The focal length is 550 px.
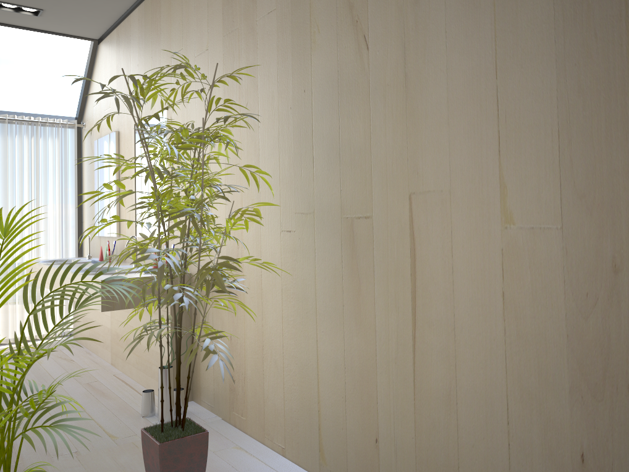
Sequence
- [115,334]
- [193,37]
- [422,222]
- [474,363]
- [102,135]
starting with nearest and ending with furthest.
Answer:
1. [474,363]
2. [422,222]
3. [193,37]
4. [115,334]
5. [102,135]

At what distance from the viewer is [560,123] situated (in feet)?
4.70

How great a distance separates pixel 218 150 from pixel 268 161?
0.31m

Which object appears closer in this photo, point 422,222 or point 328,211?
point 422,222

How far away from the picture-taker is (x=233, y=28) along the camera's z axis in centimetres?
285

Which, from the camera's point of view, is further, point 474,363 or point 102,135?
point 102,135

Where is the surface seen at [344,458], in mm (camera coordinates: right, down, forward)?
(119, 879, 2222)

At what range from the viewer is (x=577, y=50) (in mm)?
1386

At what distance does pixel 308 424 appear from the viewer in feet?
7.91

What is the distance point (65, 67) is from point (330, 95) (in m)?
14.3

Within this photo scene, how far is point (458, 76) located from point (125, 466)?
2.17 metres

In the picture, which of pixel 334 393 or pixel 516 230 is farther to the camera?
pixel 334 393

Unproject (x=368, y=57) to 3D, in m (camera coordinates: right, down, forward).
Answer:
(0.20, -0.67, 2.02)

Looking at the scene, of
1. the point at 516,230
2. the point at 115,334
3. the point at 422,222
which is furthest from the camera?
the point at 115,334

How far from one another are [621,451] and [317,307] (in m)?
1.24

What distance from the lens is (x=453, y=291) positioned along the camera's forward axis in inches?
68.8

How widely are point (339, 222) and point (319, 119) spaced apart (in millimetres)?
450

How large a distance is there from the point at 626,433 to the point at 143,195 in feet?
11.3

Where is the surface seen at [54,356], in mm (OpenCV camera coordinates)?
(-2159, 993, 4603)

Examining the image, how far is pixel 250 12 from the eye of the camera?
2703 millimetres

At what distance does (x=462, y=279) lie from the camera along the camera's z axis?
172 centimetres

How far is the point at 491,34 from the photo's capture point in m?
1.59

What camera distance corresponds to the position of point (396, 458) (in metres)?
1.98
